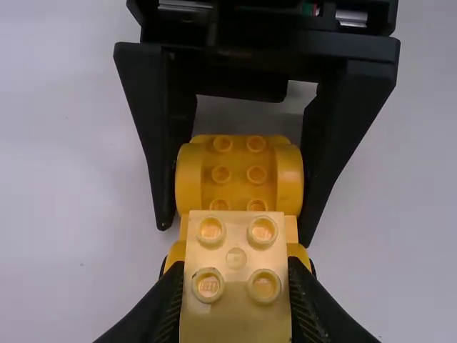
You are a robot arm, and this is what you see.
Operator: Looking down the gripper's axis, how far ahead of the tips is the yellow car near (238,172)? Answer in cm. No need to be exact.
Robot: 5 centimeters
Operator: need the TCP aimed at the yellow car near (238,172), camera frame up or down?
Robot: Up
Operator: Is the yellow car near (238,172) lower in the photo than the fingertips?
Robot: No
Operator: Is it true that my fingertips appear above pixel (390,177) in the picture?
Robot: No
